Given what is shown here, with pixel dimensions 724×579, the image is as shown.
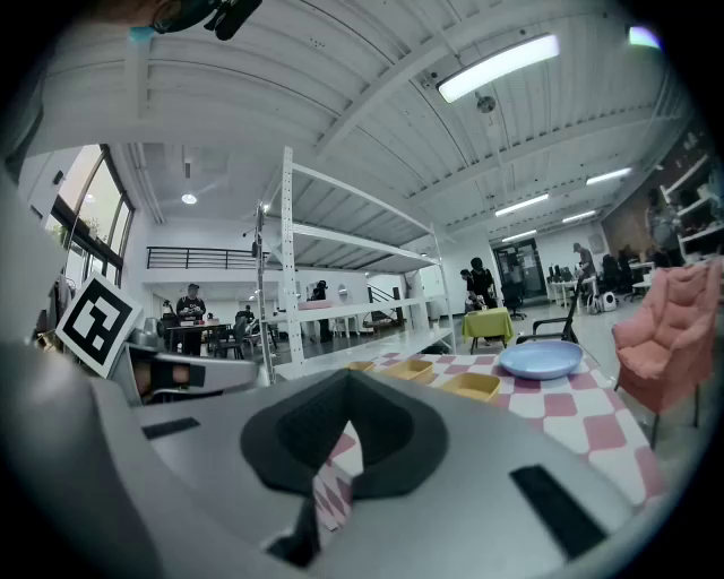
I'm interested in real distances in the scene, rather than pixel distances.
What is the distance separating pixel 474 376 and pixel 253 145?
2905mm

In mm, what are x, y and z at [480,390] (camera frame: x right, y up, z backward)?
(305, -242, -318)

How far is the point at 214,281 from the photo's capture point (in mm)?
4208

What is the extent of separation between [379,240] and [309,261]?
114.8cm

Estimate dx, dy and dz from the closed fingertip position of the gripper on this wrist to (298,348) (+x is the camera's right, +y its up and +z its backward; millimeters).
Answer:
(-224, -198, -578)

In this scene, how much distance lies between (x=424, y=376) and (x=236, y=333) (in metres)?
2.740

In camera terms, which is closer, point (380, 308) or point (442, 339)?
point (380, 308)

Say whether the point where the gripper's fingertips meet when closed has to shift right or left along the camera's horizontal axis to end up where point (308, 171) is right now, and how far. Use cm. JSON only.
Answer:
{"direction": "left", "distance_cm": 26.3}

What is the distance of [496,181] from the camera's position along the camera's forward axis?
230.1cm

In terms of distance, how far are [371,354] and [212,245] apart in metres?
5.373

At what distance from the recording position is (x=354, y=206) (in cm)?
135.7

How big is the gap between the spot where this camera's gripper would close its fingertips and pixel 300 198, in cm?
131.8

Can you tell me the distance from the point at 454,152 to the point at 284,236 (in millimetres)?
2647

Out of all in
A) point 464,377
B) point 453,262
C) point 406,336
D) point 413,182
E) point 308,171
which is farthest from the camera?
point 453,262

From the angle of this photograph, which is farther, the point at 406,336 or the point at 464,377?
the point at 406,336

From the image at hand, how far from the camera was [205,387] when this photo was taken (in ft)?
0.376

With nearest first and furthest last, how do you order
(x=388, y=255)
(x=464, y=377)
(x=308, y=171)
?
1. (x=464, y=377)
2. (x=308, y=171)
3. (x=388, y=255)

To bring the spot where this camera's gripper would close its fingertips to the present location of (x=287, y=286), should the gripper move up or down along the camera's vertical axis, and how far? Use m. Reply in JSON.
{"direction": "up", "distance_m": 0.066}

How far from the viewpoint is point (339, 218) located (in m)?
1.532

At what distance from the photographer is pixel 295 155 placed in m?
1.562

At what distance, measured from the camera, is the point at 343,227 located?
170.7 centimetres

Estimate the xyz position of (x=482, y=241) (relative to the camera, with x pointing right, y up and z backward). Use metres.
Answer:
(3.501, 1.303, -3.883)

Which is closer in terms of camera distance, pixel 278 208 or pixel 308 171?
pixel 308 171

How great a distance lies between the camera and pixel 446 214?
354.4 cm

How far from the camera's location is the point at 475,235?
3.987 m

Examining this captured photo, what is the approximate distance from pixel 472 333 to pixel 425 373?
2.374 metres

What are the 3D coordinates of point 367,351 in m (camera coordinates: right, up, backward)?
(0.122, -0.526, -1.407)
